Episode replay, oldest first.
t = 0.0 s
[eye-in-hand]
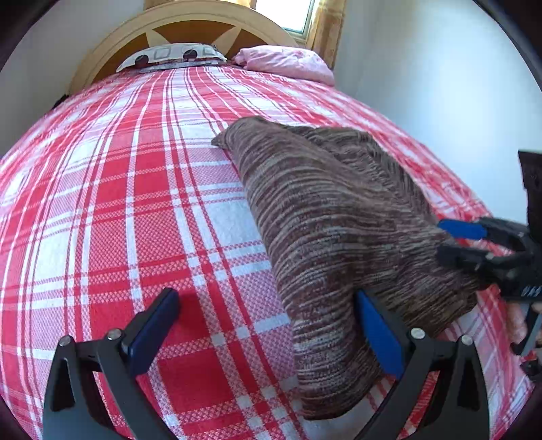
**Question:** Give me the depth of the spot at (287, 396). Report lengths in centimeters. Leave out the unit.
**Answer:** 8.8

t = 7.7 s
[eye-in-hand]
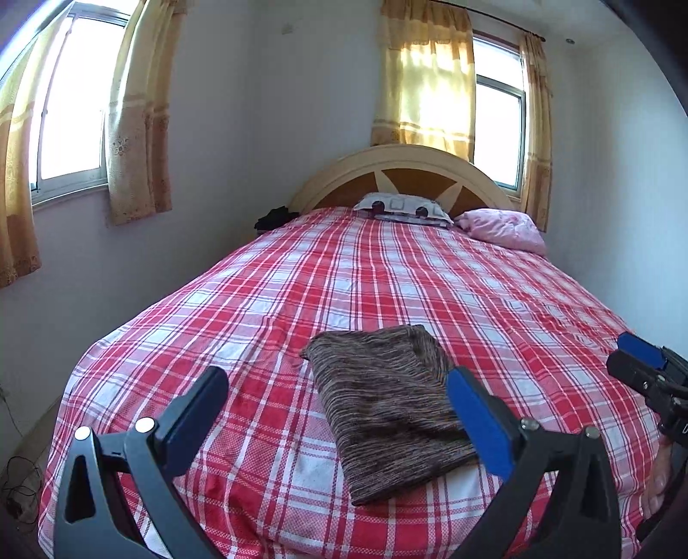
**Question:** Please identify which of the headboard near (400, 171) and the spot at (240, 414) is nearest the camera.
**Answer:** spot at (240, 414)

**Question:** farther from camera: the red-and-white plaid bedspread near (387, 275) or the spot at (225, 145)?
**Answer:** spot at (225, 145)

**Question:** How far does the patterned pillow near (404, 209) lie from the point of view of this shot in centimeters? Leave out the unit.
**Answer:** 151.9

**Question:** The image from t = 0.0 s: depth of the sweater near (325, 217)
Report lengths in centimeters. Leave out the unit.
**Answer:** 10.1

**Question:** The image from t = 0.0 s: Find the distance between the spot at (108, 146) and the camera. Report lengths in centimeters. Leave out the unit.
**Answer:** 20.0

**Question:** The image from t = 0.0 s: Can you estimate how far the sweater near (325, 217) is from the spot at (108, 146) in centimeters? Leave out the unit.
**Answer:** 28.0

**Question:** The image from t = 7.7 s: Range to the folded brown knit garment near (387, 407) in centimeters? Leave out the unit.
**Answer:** 27.7

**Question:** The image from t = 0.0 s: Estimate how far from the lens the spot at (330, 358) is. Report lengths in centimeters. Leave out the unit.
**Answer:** 8.1

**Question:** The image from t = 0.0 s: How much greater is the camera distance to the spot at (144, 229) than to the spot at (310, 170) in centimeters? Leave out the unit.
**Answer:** 2.4

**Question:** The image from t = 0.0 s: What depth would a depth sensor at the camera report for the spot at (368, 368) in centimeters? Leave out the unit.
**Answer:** 8.6

